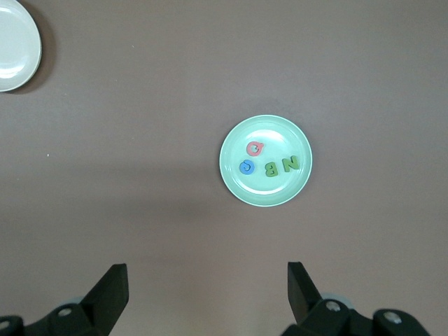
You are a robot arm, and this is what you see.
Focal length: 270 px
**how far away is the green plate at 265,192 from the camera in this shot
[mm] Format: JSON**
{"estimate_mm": 608}

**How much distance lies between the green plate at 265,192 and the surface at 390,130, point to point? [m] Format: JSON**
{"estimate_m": 0.304}

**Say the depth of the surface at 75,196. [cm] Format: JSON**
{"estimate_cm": 62.6}

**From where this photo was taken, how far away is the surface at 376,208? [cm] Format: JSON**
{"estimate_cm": 61.2}

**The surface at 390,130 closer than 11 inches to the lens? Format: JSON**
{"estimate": false}

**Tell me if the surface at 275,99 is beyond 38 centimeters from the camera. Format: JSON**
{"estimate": true}

